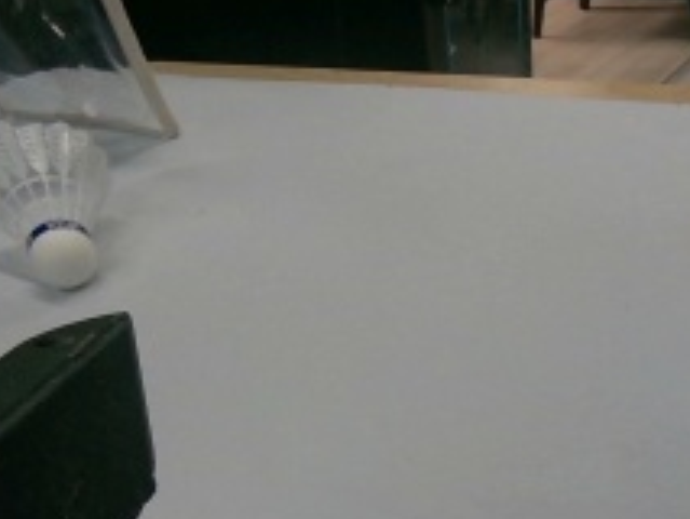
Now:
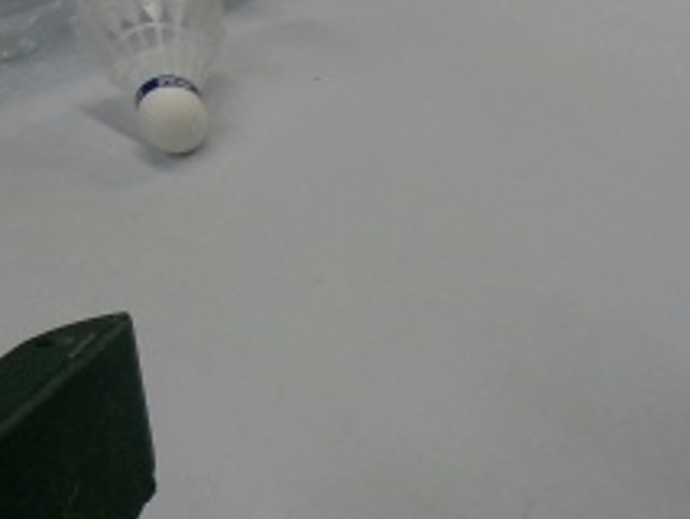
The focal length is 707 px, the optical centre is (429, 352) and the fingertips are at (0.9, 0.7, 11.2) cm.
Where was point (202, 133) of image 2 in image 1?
[93, 267]
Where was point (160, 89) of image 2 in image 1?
[49, 232]
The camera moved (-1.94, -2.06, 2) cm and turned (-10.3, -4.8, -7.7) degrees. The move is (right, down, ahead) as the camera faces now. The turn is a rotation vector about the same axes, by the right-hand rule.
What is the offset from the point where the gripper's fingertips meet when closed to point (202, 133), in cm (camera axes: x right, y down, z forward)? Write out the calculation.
Match in image 1: (93, 267)
Lens distortion: small
Corrected for the turn = (93, 267) rotated by (10.3, 4.8, 7.7) degrees = (173, 98)
Disparity in y = 98 - 133 = -35 px
Pixels from centre = 98 - 352 = -254 px
Depth = (focal length · move down - pixels from centre · move ahead) / disparity = (707 · (-2.06) - (-254) · 2) / (-35) = (-1456.42 - (-508)) / (-35) = -948.42 / (-35) = 27.1 cm
Right of the camera = (x - centre x) · depth / focal length = (202 - 429) · 27.1 / 707 = -8.7 cm
Down from the camera = (y - centre y) · depth / focal length = (133 - 352) · 27.1 / 707 = -8.4 cm
Offset = (right, down, depth) - fingertips = (-8.7, -8.4, 27.1) - (0.9, 0.7, 11.2) = (-9.6, -9.1, 15.9) cm
Between the fingers? no
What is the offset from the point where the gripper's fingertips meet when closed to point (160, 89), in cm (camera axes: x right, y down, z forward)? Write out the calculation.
Match in image 1: (49, 232)
Lens distortion: small
Corrected for the turn = (49, 232) rotated by (10.3, 4.8, 7.7) degrees = (132, 56)
Disparity in y = 56 - 89 = -33 px
Pixels from centre = 56 - 352 = -296 px
Depth = (focal length · move down - pixels from centre · move ahead) / disparity = (707 · (-2.06) - (-296) · 2) / (-33) = (-1456.42 - (-592)) / (-33) = -864.42 / (-33) = 26.2 cm
Right of the camera = (x - centre x) · depth / focal length = (160 - 429) · 26.2 / 707 = -10.0 cm
Down from the camera = (y - centre y) · depth / focal length = (89 - 352) · 26.2 / 707 = -9.7 cm
Offset = (right, down, depth) - fingertips = (-10.0, -9.7, 26.2) - (0.9, 0.7, 11.2) = (-10.9, -10.4, 15.0) cm
Between the fingers? no
